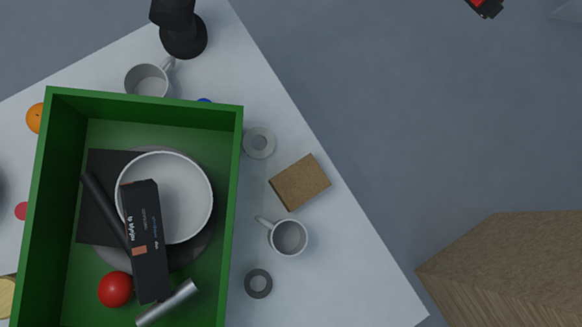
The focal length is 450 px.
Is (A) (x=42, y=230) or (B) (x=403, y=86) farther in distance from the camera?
(B) (x=403, y=86)

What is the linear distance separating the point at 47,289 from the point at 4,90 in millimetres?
1053

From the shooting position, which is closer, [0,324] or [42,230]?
[42,230]

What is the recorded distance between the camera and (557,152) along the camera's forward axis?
170.6 centimetres

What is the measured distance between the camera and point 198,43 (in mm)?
857

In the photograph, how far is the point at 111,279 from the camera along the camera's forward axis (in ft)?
2.498

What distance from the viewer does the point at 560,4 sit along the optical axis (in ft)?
5.872

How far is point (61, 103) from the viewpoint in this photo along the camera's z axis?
71.7 centimetres

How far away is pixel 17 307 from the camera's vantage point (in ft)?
2.095

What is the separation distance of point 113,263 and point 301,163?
1.253 ft

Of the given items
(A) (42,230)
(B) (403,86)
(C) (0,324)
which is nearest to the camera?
(A) (42,230)

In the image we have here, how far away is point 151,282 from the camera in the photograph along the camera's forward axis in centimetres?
68.3

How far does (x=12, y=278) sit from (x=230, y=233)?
0.343 m

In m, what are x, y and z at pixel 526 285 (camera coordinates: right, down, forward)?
(0.534, 0.278, 1.020)

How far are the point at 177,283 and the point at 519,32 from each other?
63.42 inches

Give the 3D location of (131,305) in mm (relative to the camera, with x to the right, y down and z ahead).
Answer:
(-288, 258, 813)

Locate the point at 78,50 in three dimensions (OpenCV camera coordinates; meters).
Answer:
(-0.731, -0.387, 1.545)

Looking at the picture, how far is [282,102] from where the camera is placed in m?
0.897

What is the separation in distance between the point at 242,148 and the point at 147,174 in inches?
8.07

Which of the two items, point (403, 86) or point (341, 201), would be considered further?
point (403, 86)

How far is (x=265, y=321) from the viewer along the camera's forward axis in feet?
2.755

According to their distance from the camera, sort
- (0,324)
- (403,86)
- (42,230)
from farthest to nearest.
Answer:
(403,86) → (0,324) → (42,230)

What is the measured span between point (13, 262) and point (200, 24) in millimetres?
551
